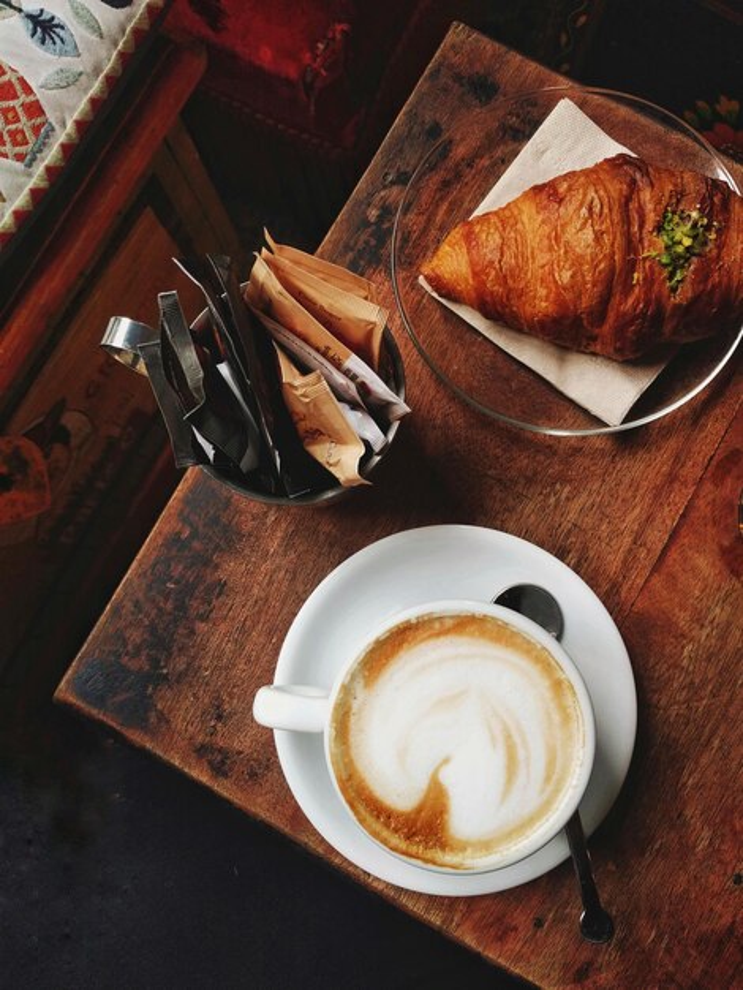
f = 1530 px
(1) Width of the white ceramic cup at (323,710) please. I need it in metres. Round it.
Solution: 0.10 metres
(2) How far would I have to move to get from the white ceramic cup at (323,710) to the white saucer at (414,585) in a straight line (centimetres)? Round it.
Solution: 8 centimetres
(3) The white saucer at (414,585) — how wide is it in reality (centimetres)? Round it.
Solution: 15 centimetres
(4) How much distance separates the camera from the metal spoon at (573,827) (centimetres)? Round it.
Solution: 60 centimetres
